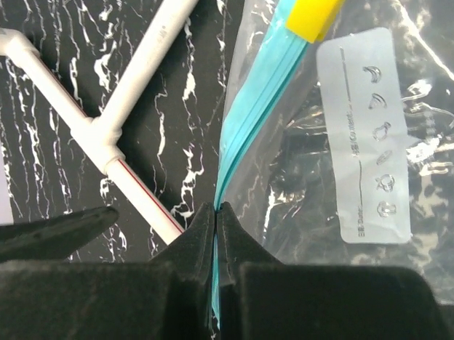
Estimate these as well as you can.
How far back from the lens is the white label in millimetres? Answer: 240
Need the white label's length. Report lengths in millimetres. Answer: 167
